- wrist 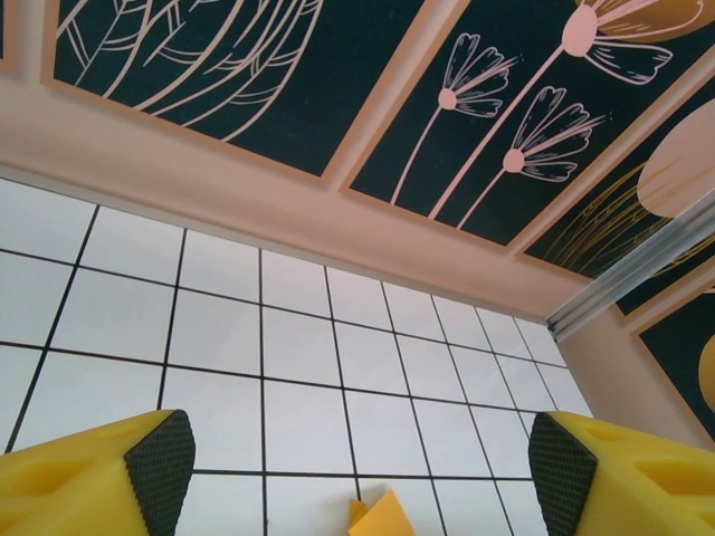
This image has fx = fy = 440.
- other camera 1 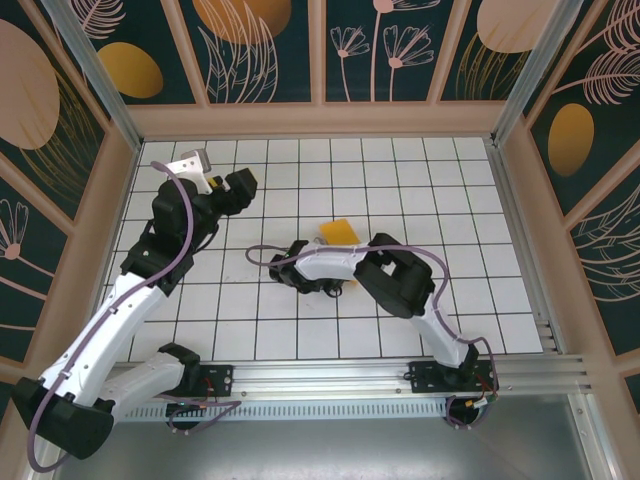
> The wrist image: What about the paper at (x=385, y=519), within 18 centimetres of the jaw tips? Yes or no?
no
